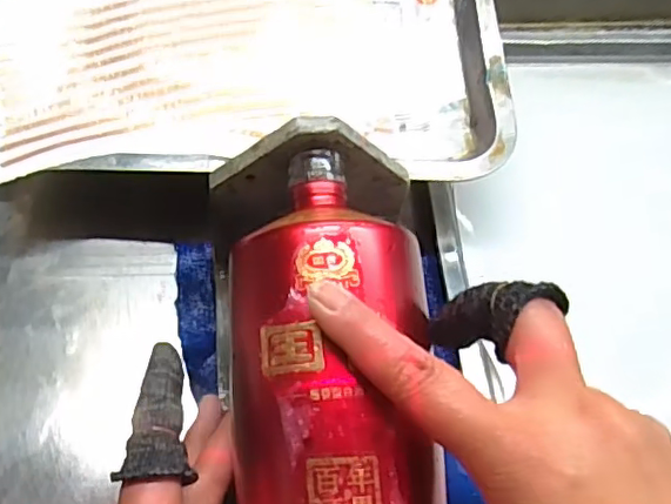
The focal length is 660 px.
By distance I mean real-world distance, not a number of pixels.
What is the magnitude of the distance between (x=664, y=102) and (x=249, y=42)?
304 mm

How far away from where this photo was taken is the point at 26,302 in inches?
14.52

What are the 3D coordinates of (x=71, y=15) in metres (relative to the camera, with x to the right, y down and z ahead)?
(-0.170, -0.151, 0.411)

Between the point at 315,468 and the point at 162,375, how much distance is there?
7.2 centimetres

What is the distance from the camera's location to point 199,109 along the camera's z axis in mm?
393

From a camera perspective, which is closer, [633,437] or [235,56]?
[633,437]

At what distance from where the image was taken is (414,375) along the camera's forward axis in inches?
8.81

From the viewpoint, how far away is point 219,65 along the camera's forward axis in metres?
0.416

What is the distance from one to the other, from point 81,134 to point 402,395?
252mm

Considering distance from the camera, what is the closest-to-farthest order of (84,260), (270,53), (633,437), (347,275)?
(633,437) < (347,275) < (84,260) < (270,53)

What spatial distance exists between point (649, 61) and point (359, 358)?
0.418m

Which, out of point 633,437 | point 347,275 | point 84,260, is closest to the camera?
point 633,437

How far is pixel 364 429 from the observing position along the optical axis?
0.233 m

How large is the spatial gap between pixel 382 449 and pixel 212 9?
0.321 meters

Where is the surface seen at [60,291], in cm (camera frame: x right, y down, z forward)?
(-16.2, 2.4, 37.3)

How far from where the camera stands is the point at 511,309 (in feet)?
0.795

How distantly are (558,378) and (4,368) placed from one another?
11.28 inches

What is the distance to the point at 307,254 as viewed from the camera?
0.250 m

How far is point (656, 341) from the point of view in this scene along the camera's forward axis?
1.379 ft

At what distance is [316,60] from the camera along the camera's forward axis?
1.405ft

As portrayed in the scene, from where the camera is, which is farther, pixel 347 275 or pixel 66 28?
pixel 66 28

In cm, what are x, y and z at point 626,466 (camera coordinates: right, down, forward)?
(8.8, 6.6, 21.5)
